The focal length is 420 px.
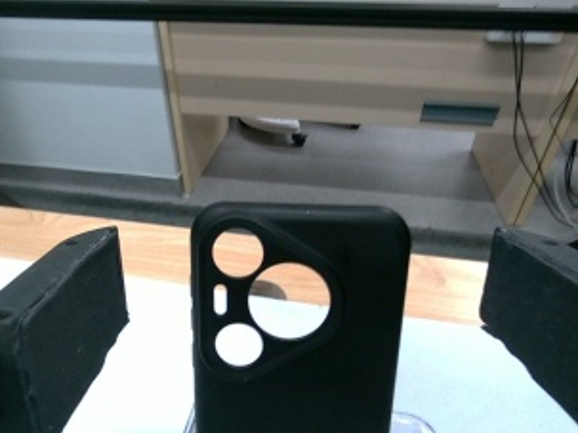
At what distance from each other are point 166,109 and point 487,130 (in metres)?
1.01

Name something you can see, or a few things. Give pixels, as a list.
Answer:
- black phone case [300,325]

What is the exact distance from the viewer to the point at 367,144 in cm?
196.3

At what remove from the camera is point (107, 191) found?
1.58 metres

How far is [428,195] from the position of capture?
5.336ft

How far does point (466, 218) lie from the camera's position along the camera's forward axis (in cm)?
151.1

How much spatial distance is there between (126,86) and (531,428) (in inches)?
54.58

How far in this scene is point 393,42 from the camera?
46.21 inches

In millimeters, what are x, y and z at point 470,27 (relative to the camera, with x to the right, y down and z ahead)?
(356, -373, 836)

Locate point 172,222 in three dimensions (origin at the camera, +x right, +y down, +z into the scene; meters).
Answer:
(-0.413, 0.020, 1.446)

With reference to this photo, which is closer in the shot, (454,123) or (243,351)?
(243,351)

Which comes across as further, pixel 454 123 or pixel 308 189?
pixel 308 189

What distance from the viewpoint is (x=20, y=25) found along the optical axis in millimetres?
1256

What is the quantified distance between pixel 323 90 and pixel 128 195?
32.99 inches

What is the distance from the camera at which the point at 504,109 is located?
123.8cm

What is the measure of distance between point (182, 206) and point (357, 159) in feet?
2.62

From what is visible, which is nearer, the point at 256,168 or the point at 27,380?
the point at 27,380

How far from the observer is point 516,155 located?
144.5cm
